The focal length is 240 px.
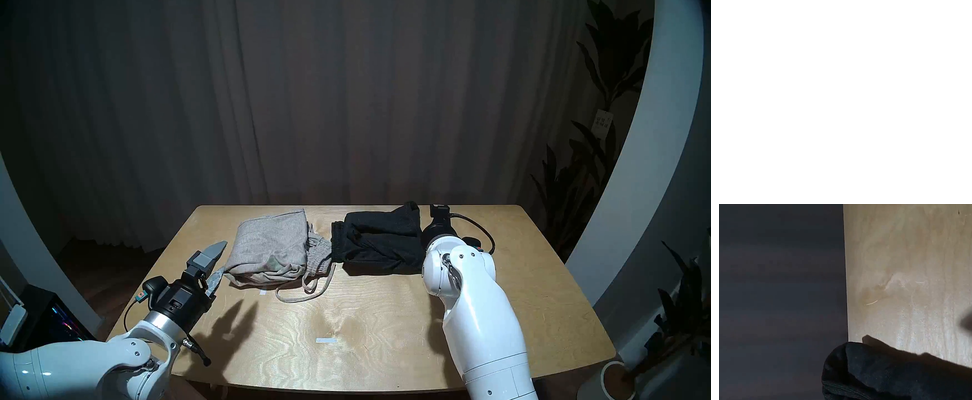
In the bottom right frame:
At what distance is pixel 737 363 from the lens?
2.533 feet

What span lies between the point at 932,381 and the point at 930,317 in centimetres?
6.8

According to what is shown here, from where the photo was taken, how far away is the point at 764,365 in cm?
80.5

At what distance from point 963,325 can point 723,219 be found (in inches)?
33.27

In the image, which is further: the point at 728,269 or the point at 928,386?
the point at 728,269

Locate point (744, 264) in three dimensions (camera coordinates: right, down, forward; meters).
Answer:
(-0.342, -0.134, 0.805)

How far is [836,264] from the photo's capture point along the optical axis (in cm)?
93.3

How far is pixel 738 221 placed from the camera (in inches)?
31.89

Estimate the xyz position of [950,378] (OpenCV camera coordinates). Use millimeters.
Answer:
(79, 55, 167)

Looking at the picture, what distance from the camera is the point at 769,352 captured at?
0.816 m

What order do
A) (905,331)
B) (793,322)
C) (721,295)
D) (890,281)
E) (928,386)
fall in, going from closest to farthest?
(928,386), (905,331), (890,281), (721,295), (793,322)

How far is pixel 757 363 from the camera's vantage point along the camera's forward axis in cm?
79.7

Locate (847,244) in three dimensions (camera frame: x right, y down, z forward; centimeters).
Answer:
(0.3, -9.3, 39.1)

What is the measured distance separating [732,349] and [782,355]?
0.172 meters

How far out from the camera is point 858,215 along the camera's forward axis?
356mm

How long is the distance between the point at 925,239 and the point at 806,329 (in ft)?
2.292

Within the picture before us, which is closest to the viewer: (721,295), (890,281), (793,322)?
(890,281)

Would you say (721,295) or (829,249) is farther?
(829,249)

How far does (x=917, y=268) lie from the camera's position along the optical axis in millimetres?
238

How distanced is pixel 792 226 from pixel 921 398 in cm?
82.6

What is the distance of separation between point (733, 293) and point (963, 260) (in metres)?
0.759

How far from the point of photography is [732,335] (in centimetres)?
77.2

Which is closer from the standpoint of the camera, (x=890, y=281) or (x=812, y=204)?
(x=890, y=281)
